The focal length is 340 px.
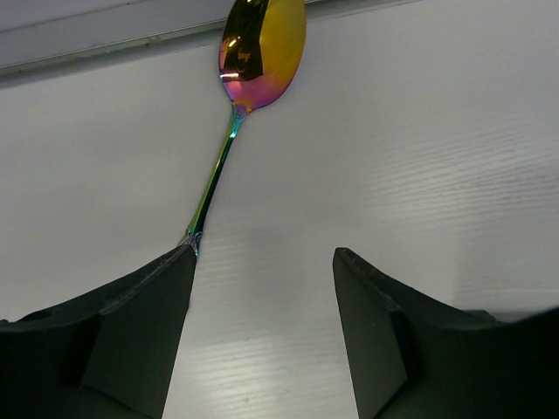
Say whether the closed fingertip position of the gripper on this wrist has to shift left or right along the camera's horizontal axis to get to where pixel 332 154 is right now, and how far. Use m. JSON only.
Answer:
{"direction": "right", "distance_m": 0.036}

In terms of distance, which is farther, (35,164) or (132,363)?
(35,164)

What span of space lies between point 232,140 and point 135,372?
13.0cm

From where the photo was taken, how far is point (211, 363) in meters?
0.206

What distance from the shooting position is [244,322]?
0.202 meters

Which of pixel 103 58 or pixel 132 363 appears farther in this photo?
pixel 103 58

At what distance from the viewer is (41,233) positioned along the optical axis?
20.1 centimetres

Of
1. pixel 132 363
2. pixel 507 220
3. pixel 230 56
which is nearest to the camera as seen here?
pixel 132 363

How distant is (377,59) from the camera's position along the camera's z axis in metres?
0.182

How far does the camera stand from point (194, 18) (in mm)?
189

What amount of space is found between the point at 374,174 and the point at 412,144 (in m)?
0.026

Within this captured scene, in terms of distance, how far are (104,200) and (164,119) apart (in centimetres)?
5.9

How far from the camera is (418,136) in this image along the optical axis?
18.6 centimetres

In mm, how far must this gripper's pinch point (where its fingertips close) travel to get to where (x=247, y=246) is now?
49

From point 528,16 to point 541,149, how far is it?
0.228 feet

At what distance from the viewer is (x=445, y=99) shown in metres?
0.183

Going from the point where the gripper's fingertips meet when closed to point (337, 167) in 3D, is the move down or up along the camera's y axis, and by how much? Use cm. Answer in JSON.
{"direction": "up", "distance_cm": 4.4}

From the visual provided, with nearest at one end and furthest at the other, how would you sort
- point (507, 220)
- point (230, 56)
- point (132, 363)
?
point (132, 363)
point (230, 56)
point (507, 220)

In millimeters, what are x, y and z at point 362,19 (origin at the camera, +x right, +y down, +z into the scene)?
(46, -104, 180)

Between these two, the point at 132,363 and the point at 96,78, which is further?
the point at 96,78

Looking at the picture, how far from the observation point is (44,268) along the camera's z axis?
20.4 centimetres

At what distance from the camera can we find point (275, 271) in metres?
0.198

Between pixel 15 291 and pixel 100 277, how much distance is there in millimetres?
55

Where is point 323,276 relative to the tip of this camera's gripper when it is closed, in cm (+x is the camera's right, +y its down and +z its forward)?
(3.3, 1.8, 4.8)

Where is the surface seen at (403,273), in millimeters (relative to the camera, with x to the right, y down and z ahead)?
(72, 33, 195)

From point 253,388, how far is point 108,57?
0.212 metres

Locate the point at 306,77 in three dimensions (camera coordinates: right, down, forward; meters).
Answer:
(0.016, -0.075, 0.185)
